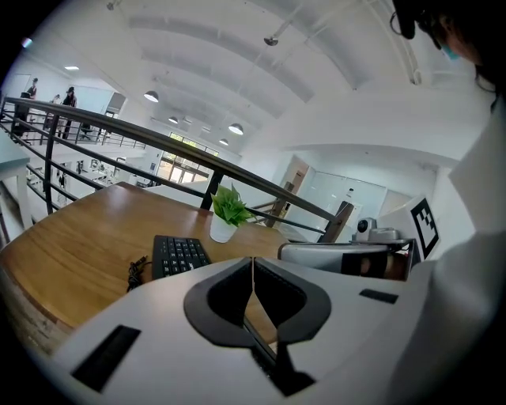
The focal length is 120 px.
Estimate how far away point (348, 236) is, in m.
2.610
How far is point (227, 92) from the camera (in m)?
3.155
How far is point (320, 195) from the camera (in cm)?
370.9
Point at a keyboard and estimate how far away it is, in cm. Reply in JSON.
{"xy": [175, 255], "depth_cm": 24.6}
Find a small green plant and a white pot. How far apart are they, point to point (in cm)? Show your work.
Small green plant: at (229, 207), depth ~ 39.3 cm
White pot: at (222, 231), depth ~ 39.7 cm
Gap across the image ~ 8.7 cm
Depth gap = 39.7 - 39.3 = 0.4 cm
Distance = sqrt(gap across the image**2 + depth gap**2) = sqrt(8.7**2 + 0.4**2) = 8.7 cm
